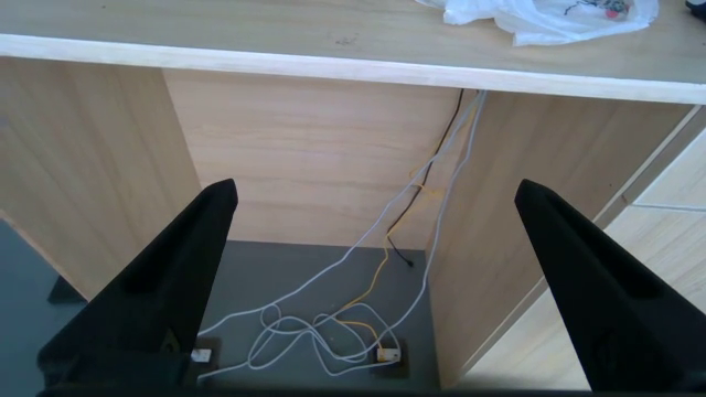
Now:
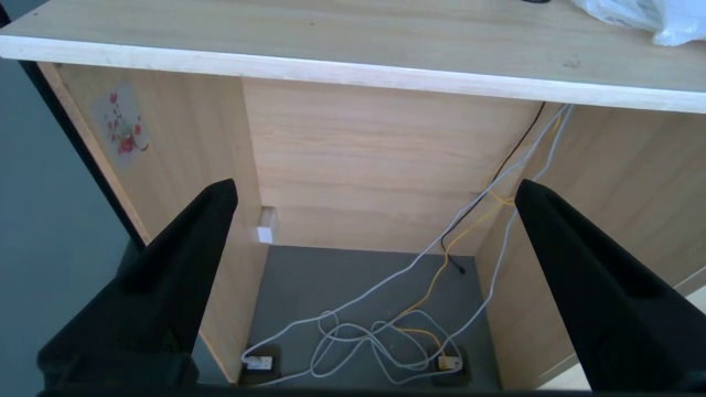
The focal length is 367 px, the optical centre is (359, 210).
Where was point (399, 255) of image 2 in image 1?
[343, 248]
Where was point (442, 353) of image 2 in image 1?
[379, 345]
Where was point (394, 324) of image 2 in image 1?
[336, 317]
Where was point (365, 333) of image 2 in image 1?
[306, 326]
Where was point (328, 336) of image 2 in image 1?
[268, 329]
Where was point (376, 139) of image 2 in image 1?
[304, 132]
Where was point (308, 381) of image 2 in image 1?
[245, 373]
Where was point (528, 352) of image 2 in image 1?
[457, 343]
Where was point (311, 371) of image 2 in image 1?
[248, 363]
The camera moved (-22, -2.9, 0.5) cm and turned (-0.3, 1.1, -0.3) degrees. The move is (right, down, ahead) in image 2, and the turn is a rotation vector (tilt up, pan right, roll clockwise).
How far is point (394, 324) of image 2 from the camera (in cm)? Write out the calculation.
Match in image 1: (336, 317)
Lens distortion: small
Corrected for the turn = (336, 317) rotated by (0.3, -1.1, 0.3) degrees = (328, 315)
Parallax in x = 328 - 394 = -66 px
Pixels from centre = 328 - 359 = -31 px
Depth = (focal length * move right - pixels from centre * move ahead) / parallax = (367 * (-22) - (-31) * 0.5) / (-66) = (-8074 - (-15.5)) / (-66) = -8058.5 / (-66) = 122.1 cm
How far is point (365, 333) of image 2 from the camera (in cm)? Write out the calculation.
Match in image 1: (306, 326)
Lens distortion: small
Corrected for the turn = (306, 326) rotated by (0.3, -1.1, 0.3) degrees = (298, 324)
Parallax in x = 298 - 365 = -67 px
Pixels from centre = 298 - 359 = -61 px
Depth = (focal length * move right - pixels from centre * move ahead) / parallax = (367 * (-22) - (-61) * 0.5) / (-67) = (-8074 - (-30.5)) / (-67) = -8043.5 / (-67) = 120.1 cm
